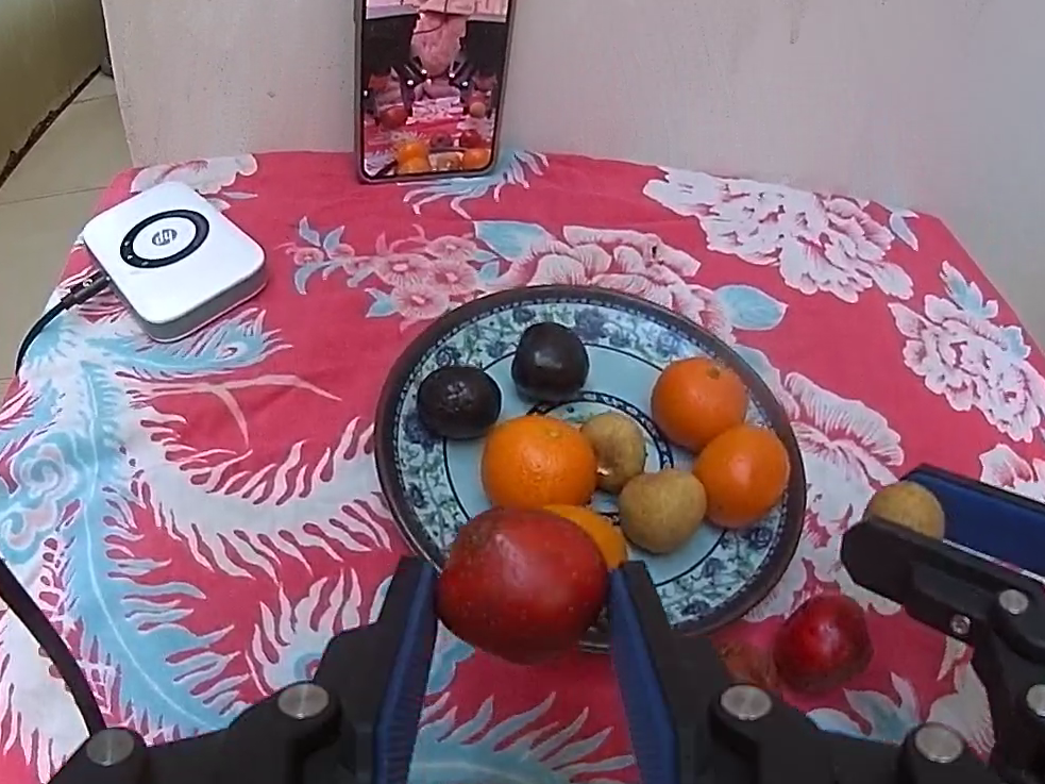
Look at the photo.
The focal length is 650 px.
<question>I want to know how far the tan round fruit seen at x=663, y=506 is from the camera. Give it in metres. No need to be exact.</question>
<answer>0.19m</answer>
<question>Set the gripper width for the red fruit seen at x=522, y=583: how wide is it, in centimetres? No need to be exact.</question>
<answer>3cm</answer>
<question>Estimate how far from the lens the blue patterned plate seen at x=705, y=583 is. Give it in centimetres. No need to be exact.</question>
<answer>20cm</answer>
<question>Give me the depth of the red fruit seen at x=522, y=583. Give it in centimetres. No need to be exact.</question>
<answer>11cm</answer>
